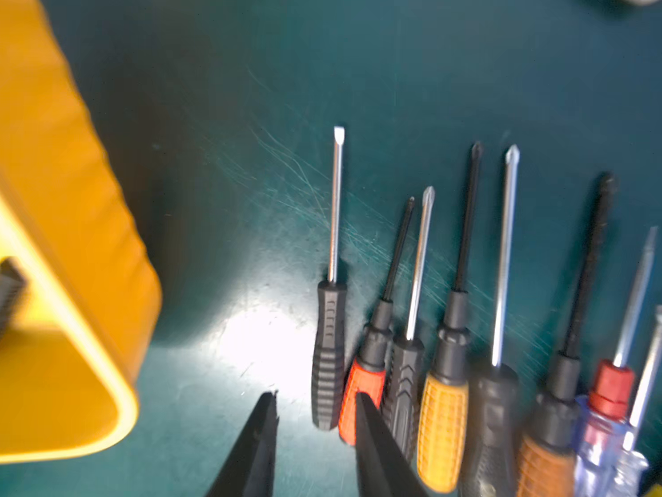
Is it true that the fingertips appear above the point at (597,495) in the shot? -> Yes.
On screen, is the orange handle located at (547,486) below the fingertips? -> Yes.
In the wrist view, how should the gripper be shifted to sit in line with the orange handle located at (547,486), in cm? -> To center the orange handle located at (547,486) on the tool axis, the gripper moves 11.2 cm right and 6.5 cm down.
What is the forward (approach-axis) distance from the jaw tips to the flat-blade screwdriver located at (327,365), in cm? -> For the fingertips to be even with the flat-blade screwdriver located at (327,365), the arm must advance 5.2 cm.
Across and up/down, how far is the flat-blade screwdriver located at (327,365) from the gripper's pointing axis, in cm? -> Aligning the claw with the flat-blade screwdriver located at (327,365) in the end effector's frame takes 1.0 cm right and 3.0 cm down.
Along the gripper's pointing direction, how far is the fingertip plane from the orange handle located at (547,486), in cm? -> The fingertips would draw level with the orange handle located at (547,486) after a forward move of 1.8 cm.
